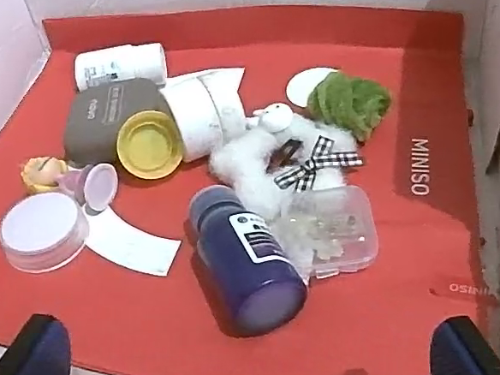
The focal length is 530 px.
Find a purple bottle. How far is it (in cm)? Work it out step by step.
Location: (247, 267)
Endpoints: (212, 277), (273, 237)
Span in pixels = sqrt((273 - 212)**2 + (277 - 237)**2) = 73 px
Physical span ~ 2.4 cm
Distance = focal length * physical span / span in pixels = 530 * 2.4 / 73 = 17.4 cm
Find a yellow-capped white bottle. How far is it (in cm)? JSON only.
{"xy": [166, 136], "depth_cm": 23.7}
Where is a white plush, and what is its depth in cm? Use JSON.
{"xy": [276, 157], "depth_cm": 22.7}
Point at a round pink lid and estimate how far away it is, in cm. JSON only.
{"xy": [43, 235], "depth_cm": 20.9}
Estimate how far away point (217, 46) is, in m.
0.304
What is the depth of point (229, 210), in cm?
19.0
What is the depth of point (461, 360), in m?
0.093
